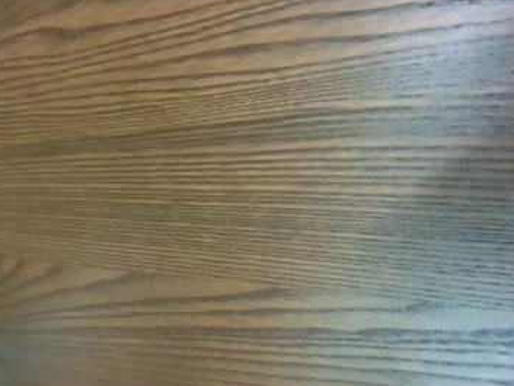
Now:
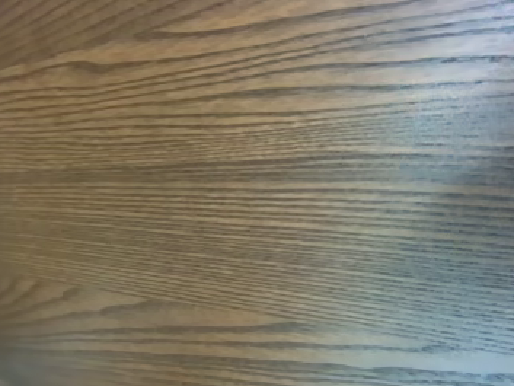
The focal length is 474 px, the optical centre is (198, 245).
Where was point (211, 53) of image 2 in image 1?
[182, 10]
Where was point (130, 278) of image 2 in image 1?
[112, 252]
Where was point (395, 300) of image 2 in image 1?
[378, 260]
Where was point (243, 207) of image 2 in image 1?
[222, 172]
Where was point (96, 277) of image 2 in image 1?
[79, 252]
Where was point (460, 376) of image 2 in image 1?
[445, 334]
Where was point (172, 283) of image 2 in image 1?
[154, 254]
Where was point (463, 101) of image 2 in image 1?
[442, 47]
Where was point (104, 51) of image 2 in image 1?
[72, 15]
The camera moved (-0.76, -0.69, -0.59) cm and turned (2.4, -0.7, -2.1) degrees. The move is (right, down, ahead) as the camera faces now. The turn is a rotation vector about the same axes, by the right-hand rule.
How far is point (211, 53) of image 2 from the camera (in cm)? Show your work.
In image 1: (182, 10)
Lens distortion: small
Without the rotation = (182, 10) rotated by (-2.4, 0.7, 2.1) degrees = (196, 34)
Disparity in y = 34 − 53 = -19 px
Pixels from centre = 34 − 245 = -211 px
Depth = (focal length × move down − pixels from centre × move ahead) ÷ disparity = (474 × (-0.69) − (-211) × (-0.59)) ÷ (-19) = (-327.06 − 124.49) ÷ (-19) = -451.55 ÷ (-19) = 23.8 cm
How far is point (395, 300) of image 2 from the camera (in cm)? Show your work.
In image 1: (378, 260)
Lens distortion: small
Without the rotation = (378, 260) rotated by (-2.4, 0.7, 2.1) degrees = (384, 287)
Disparity in y = 287 − 300 = -13 px
Pixels from centre = 287 − 245 = 42 px
Depth = (focal length × move down − pixels from centre × move ahead) ÷ disparity = (474 × (-0.69) − 42 × (-0.59)) ÷ (-13) = (-327.06 − (-24.78)) ÷ (-13) = -302.28 ÷ (-13) = 23.3 cm
